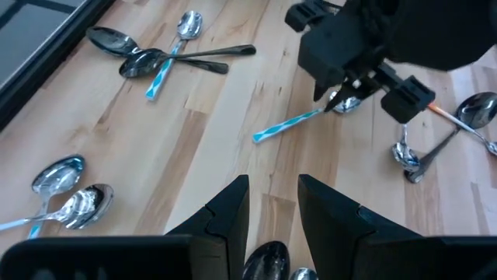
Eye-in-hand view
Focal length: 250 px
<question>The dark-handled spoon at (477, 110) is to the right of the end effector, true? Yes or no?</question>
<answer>yes</answer>
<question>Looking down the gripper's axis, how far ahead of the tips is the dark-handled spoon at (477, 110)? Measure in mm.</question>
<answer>Measured along the approach axis, the fingertips are short of the dark-handled spoon at (477, 110) by 256 mm.</answer>
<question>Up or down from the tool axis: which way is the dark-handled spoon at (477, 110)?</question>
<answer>To aim directly at the dark-handled spoon at (477, 110), the end effector must shift, in its own frame, down.</answer>
